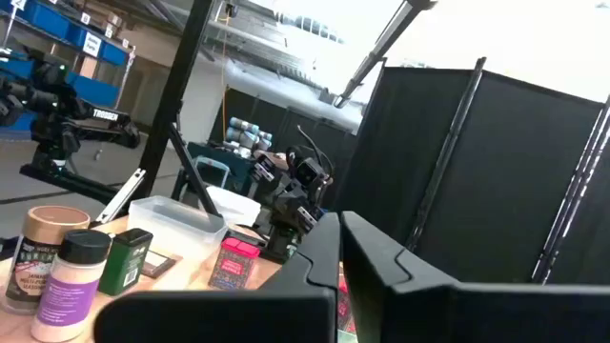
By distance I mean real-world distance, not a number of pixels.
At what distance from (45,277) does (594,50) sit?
326.7 centimetres

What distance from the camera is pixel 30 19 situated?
3497mm

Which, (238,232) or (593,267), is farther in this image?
(593,267)

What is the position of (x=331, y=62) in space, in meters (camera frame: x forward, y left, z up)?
(4.107, -0.320, 1.471)

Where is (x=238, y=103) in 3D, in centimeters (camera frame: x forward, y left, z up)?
(483.6, 107.0, 108.9)

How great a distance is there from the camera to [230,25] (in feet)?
13.572

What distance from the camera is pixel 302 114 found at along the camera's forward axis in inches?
188.18

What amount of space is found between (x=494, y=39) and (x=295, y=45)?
231.8 cm

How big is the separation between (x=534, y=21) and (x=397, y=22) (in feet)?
3.328

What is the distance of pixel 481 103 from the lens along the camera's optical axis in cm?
134.5

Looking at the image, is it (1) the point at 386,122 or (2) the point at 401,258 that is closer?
(2) the point at 401,258

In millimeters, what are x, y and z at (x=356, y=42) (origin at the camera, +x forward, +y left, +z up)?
(3357, -542, 1423)

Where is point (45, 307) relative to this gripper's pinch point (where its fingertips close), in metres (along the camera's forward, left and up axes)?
(0.209, 0.283, -0.121)

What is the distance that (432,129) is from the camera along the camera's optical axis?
1444mm

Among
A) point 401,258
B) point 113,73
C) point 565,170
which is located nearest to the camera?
point 401,258

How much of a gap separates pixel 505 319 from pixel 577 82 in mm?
3503

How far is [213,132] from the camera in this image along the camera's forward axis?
193.57 inches

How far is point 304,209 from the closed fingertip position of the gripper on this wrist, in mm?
508

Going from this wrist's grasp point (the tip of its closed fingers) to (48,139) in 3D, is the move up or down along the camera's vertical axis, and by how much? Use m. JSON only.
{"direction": "up", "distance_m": 0.097}

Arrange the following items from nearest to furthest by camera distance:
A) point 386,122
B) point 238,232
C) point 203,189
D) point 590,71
1. point 203,189
2. point 238,232
3. point 386,122
4. point 590,71

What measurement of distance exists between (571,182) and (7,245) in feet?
5.814

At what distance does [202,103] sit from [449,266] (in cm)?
452.4

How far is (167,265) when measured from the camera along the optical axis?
556mm

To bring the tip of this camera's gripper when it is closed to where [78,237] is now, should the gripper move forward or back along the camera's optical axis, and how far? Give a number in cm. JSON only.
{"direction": "forward", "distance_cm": 21.7}

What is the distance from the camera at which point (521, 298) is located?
0.036m

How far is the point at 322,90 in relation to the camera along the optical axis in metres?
4.686

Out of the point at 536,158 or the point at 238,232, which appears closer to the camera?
the point at 238,232
